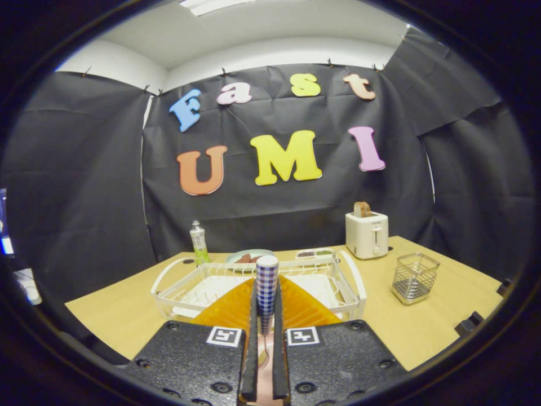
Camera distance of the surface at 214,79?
942 mm

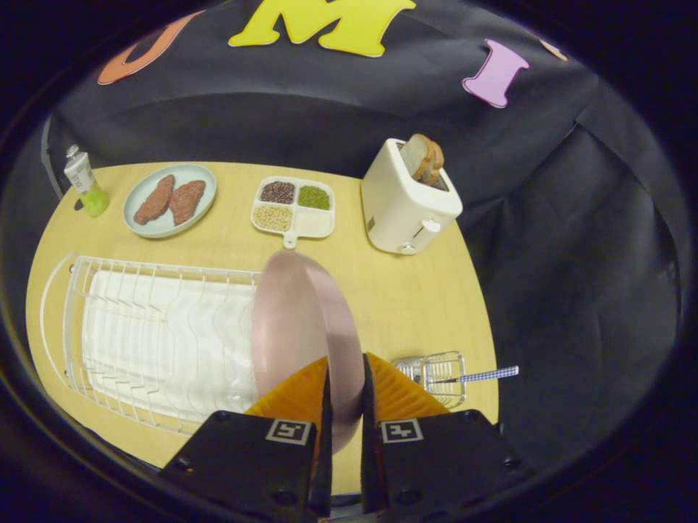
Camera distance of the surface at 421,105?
442 mm

